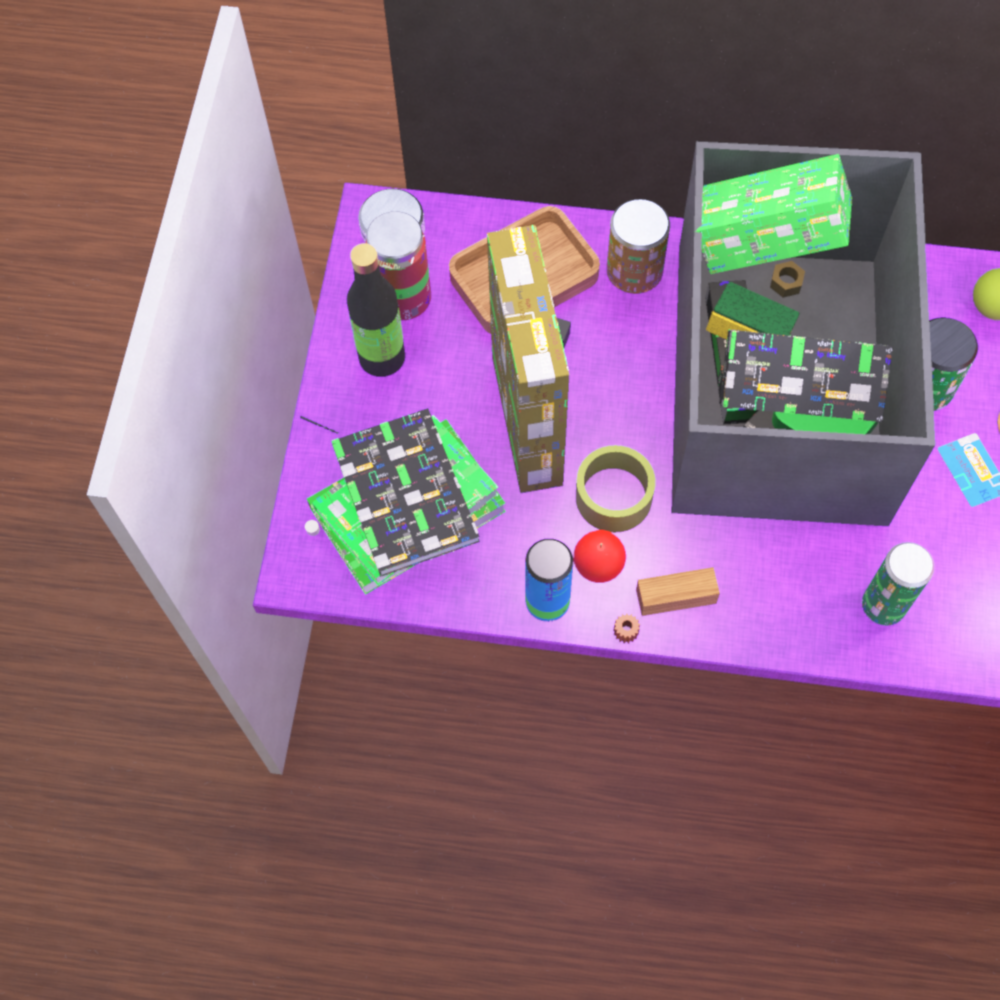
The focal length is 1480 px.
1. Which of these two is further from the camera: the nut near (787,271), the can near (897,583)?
the nut
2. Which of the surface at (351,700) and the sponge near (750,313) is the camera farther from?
the surface at (351,700)
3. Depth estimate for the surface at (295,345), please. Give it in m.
2.23 m
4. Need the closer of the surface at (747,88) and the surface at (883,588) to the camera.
the surface at (883,588)
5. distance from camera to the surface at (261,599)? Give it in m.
1.75 m
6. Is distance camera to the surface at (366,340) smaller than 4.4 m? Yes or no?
yes
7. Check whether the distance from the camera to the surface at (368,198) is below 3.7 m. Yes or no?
yes
